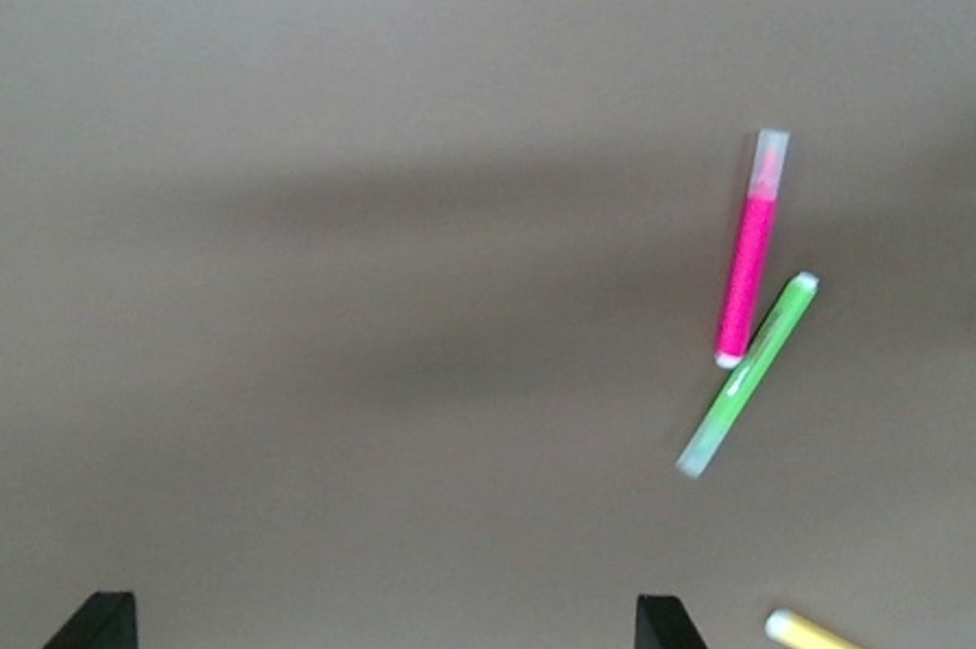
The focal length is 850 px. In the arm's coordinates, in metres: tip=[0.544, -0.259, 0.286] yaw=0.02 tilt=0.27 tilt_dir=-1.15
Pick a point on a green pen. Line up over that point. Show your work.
Green pen: at (800, 290)
Spot straight below the gripper: (358, 231)
Offset right in the image ≈ 0.237 m
Offset up in the image ≈ -0.042 m
Image right, in the arm's axes = (cos(yaw), sin(yaw)) = (cos(0.02), sin(0.02)) = (1.000, 0.020)
Image up, in the arm's axes = (-sin(yaw), cos(yaw)) = (-0.020, 1.000)
Move = offset right * image right + offset up * image up = 0.237 * (1.000, 0.020) + (-0.042) * (-0.020, 1.000) = (0.238, -0.037) m
New position = tip + move = (0.544, -0.259) + (0.238, -0.037) = (0.782, -0.296) m
Distance to move = sqrt(0.238^2 + (-0.037)^2) = 0.241 m
Lined up before moving (within 0.02 m)? 0.241 >= 0.02, so no
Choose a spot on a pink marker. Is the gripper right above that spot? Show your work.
Pink marker: at (757, 218)
Spot straight below the gripper: (358, 231)
Offset right in the image ≈ 0.210 m
Offset up in the image ≈ -0.002 m
Image right, in the arm's axes = (cos(yaw), sin(yaw)) = (cos(0.02), sin(0.02)) = (1.000, 0.020)
Image up, in the arm's axes = (-sin(yaw), cos(yaw)) = (-0.020, 1.000)
Move = offset right * image right + offset up * image up = 0.210 * (1.000, 0.020) + (-0.002) * (-0.020, 1.000) = (0.210, 0.002) m
New position = tip + move = (0.544, -0.259) + (0.210, 0.002) = (0.754, -0.257) m
Distance to move = sqrt(0.210^2 + 0.002^2) = 0.210 m
Lined up (within 0.02 m)? 0.210 >= 0.02, so no
